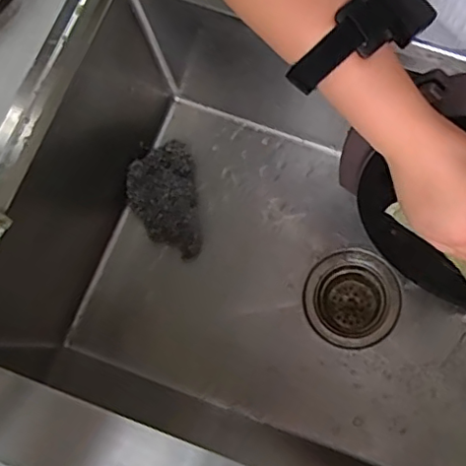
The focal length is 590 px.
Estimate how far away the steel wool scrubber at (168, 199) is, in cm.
69.1
